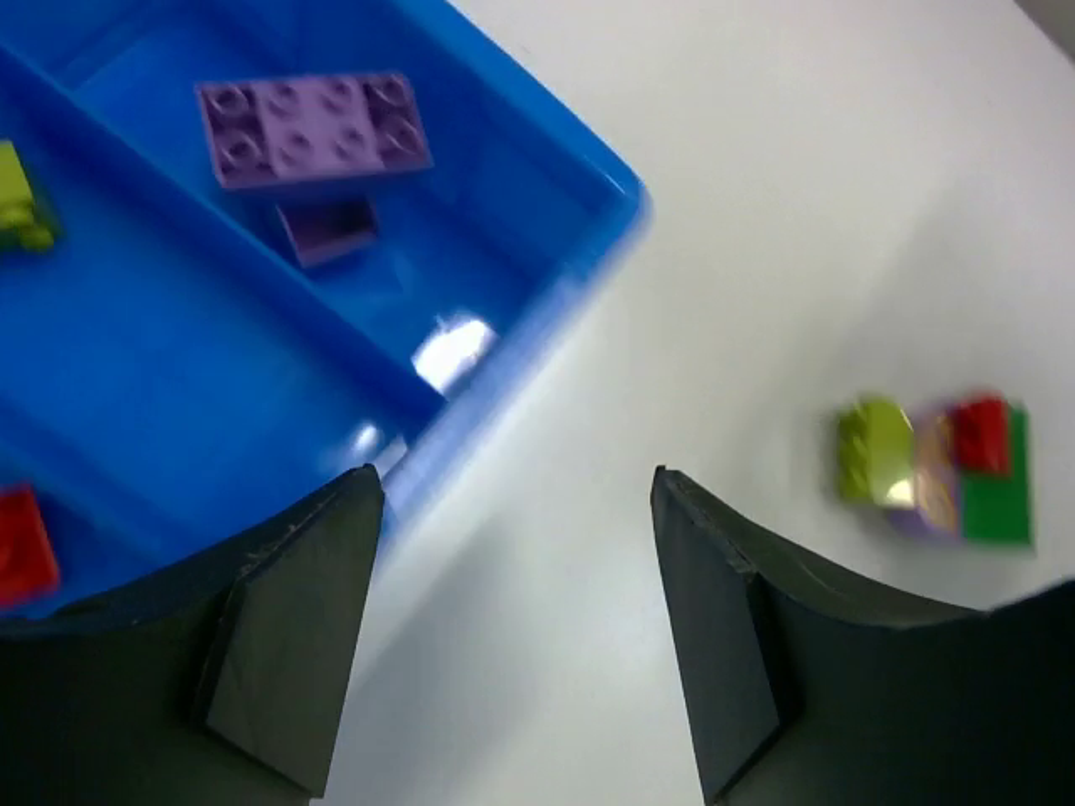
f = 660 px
**Question:** Would the purple lego at (x=319, y=133) go between two walls 0.59 inches apart? Reply YES or NO.
**Answer:** NO

**Question:** Of the two, the purple lego at (x=319, y=133) and the blue tray, which one is farther back?
**Answer:** blue tray

